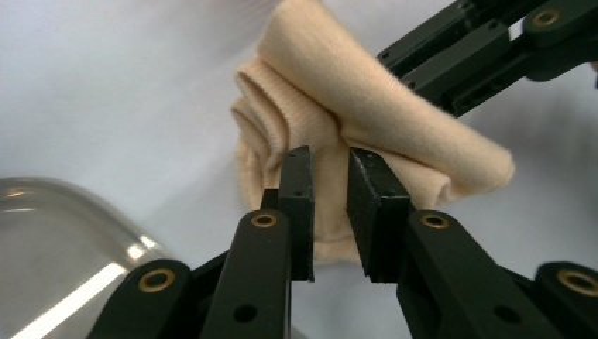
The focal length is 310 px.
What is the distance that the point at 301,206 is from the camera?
7.0 centimetres

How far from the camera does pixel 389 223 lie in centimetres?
7.1

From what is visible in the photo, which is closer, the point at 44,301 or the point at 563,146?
the point at 44,301

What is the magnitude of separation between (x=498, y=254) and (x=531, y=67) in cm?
9.8

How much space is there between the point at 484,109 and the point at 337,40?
0.155m

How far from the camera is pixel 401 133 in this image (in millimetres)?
77

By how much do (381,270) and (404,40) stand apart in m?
0.075

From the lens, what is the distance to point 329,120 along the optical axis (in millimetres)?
89

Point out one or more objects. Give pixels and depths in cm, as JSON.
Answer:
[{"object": "cloth", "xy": [367, 120], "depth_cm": 8.0}]

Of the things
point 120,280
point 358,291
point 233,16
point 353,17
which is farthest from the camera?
point 353,17

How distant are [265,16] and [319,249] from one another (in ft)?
0.431

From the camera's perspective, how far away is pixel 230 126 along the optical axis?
13.5cm

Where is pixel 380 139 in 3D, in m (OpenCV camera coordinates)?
(0.022, -0.008, 0.082)

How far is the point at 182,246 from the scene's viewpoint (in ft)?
0.359

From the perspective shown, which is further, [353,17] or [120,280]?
[353,17]

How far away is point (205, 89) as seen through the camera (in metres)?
0.139

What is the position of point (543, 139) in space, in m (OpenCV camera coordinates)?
(0.155, -0.019, 0.190)

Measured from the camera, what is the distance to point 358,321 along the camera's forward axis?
4.51 inches
